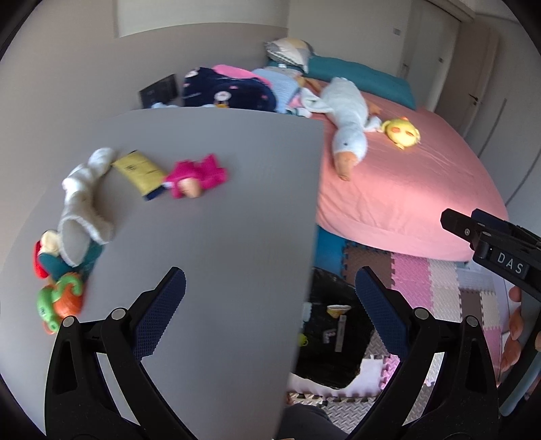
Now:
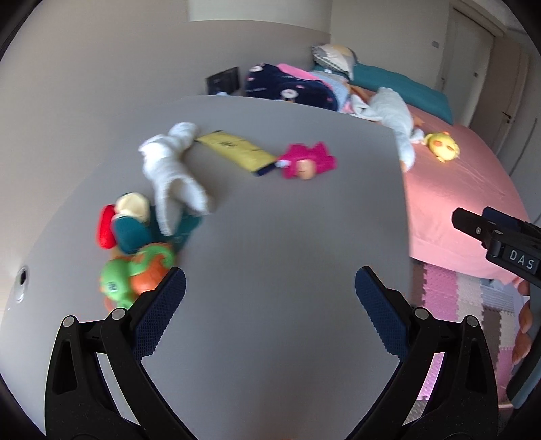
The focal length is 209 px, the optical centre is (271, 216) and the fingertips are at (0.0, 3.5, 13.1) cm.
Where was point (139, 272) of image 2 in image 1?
[57, 299]
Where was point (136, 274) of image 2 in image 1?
[56, 300]
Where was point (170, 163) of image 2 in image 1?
[72, 200]
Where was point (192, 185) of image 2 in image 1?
[83, 221]
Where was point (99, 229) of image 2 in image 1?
[35, 262]
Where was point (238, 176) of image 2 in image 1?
[135, 201]
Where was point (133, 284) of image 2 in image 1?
[55, 308]
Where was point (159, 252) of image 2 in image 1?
[69, 281]
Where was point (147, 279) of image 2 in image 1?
[63, 305]
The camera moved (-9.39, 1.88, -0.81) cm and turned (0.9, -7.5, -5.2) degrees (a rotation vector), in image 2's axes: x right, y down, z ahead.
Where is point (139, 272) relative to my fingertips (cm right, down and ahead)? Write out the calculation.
Match in image 1: (57, 299)
Lens distortion: too large to triangulate
Depth by eye ≈ 14.0 cm
Right of the camera ≈ -10.7 cm
Down from the camera ≈ 4.6 cm
Offset = (right, down, depth) − fingertips = (-10.7, 4.6, 14.0) − (0.0, 3.5, 13.1) = (-10.7, 1.1, 0.9) cm
Between the fingers? no
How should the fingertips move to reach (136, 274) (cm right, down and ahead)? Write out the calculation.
Match in image 1: (56, 300)
Lens distortion: too large to triangulate
Depth by eye ≈ 14.0 cm
Right of the camera ≈ -11.0 cm
Down from the camera ≈ 4.7 cm
Offset = (right, down, depth) − fingertips = (-11.0, 4.7, 14.0) − (0.0, 3.5, 13.1) = (-11.0, 1.2, 0.9) cm
Between the fingers? no
